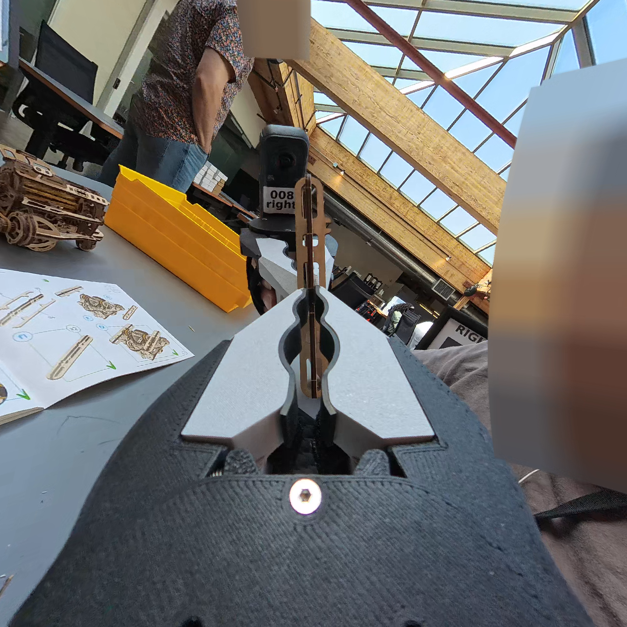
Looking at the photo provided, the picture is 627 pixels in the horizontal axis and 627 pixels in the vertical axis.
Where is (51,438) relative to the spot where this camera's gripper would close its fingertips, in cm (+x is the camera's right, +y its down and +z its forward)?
(-16.0, 9.1, 0.9)

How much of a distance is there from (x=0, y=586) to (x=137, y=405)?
0.378ft

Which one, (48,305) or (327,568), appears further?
(48,305)

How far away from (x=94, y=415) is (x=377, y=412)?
0.216 m

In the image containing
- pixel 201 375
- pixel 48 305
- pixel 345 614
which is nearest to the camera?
pixel 345 614

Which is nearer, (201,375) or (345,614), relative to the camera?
(345,614)

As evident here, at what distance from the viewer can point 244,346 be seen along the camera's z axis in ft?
0.304

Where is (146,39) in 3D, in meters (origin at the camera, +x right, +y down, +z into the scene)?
(-2.440, -4.010, 3.843)

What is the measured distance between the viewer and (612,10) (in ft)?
10.643

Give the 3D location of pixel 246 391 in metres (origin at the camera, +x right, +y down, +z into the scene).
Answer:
(-0.019, 0.023, 0.076)

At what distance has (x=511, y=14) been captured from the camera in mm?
3642

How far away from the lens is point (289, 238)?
25.5 cm

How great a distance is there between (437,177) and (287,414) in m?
4.709

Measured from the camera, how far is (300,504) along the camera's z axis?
0.173 feet

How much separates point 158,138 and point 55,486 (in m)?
1.314

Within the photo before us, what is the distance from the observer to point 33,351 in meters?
0.190

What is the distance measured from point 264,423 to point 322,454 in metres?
0.260

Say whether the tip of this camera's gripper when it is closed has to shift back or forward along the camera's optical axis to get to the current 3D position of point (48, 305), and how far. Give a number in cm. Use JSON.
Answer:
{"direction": "forward", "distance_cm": 7.5}

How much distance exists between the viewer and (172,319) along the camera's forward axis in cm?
35.3

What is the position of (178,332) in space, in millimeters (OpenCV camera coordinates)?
(-173, 24, 338)

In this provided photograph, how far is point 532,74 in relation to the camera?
4.134 metres

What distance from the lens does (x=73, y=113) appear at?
70.32 inches

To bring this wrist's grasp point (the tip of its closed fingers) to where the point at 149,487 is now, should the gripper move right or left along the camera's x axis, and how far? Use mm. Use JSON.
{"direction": "left", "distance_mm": 34}

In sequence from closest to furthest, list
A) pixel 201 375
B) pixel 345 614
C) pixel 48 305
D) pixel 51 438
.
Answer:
pixel 345 614 < pixel 201 375 < pixel 51 438 < pixel 48 305

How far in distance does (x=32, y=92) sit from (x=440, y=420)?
3044mm

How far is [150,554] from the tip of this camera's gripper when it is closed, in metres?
0.125

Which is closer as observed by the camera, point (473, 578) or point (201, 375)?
point (473, 578)
